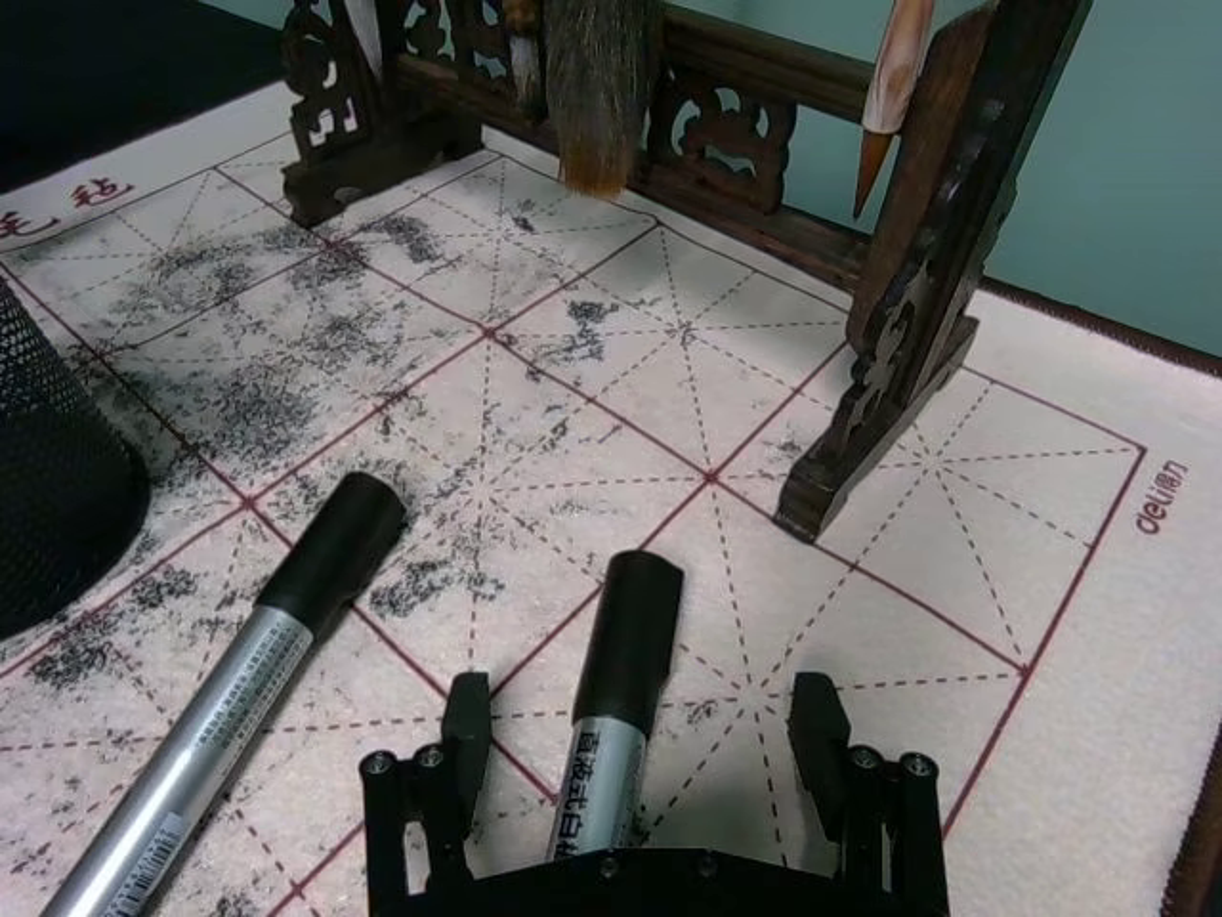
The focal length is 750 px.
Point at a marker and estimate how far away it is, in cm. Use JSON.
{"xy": [329, 568], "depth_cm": 19.6}
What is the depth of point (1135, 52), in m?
0.240
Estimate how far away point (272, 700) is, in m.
0.181
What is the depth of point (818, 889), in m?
0.107
